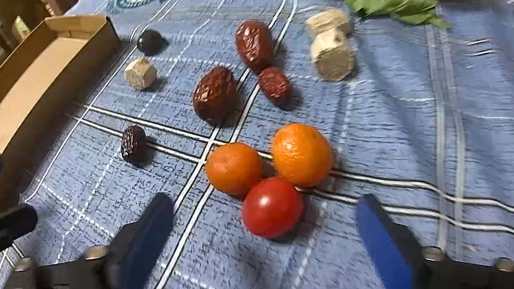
the red tomato broader than 16 millimeters
(yes/no)
Yes

Say which is nearer to the lens: the red tomato or the dark round fruit.
The red tomato

